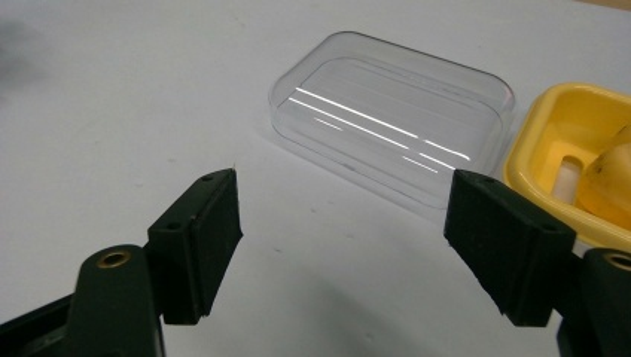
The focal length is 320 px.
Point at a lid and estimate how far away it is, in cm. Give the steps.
Location: (393, 115)
Edges: (274, 85), (497, 156)
Apparent size = sqrt((497 - 274)^2 + (156 - 85)^2) = 234 px
Actual size: about 14.9 cm
Depth = focal length * actual size / apparent size = 320 * 14.9 / 234 = 20.4 cm
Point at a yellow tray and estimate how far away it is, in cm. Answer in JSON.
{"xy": [579, 115], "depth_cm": 16.9}
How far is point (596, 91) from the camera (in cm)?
16.1
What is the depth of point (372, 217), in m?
0.16
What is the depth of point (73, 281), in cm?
14.6
